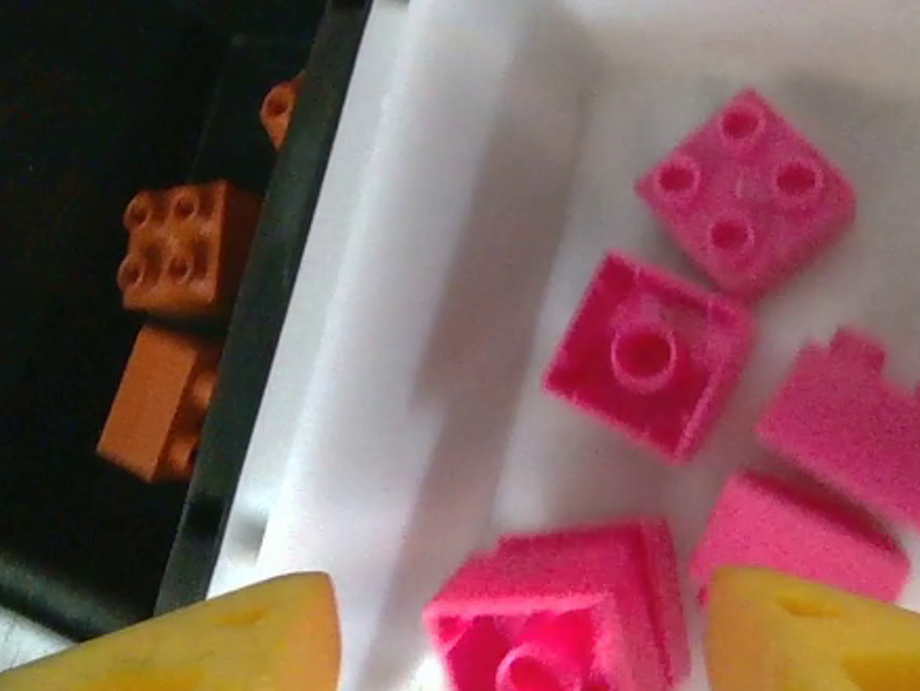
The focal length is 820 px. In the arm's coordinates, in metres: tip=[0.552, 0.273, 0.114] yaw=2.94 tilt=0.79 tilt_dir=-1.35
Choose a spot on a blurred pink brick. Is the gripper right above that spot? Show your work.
Blurred pink brick: at (557, 645)
Going straight down, the gripper lands at: (619, 583)
Gap right in the picture: about -0.010 m
Gap up in the picture: about -0.009 m
Picture right, in the arm's axes = (cos(yaw), sin(yaw)) = (cos(2.94), sin(2.94)) = (-0.980, 0.200)
Picture up, in the arm's axes = (-sin(yaw), cos(yaw)) = (-0.200, -0.980)
Move = gap right * picture right + gap up * picture up = -0.010 * (-0.980, 0.200) + (-0.009) * (-0.200, -0.980) = (0.012, 0.007) m
Goal = tip + move = (0.552, 0.273) + (0.012, 0.007) = (0.564, 0.280) m
Distance to move = sqrt(0.012^2 + 0.007^2) = 0.014 m
Lined up (within 0.02 m)? 0.014 < 0.02, so yes
